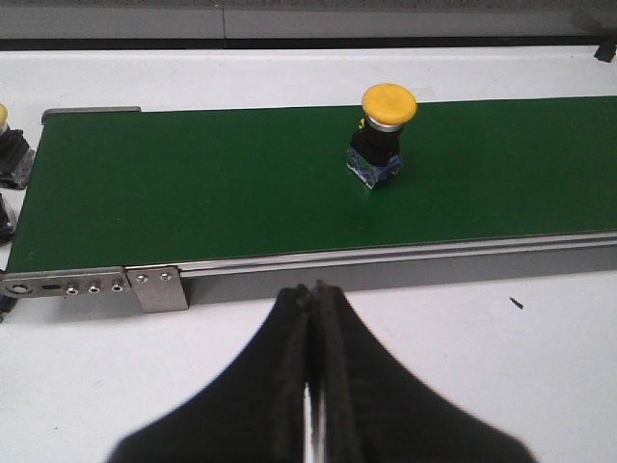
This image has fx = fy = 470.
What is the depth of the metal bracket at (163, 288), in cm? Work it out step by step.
Actual size ~ 3.2 cm
Endpoints: (134, 291), (181, 287)
Size in the image = sqrt((181 - 134)**2 + (291 - 287)**2) = 47 px
Distance = focal length * actual size / size in the image = 470 * 3.2 / 47 = 32.0 cm
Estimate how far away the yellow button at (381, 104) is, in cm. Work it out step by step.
Actual size ~ 3.6 cm
Endpoints: (362, 104), (416, 104)
Size in the image = 416 - 362 = 54 px
Distance = focal length * actual size / size in the image = 470 * 3.6 / 54 = 31.3 cm
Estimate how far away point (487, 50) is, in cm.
60.7
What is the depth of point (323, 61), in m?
0.568
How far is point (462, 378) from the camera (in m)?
0.362
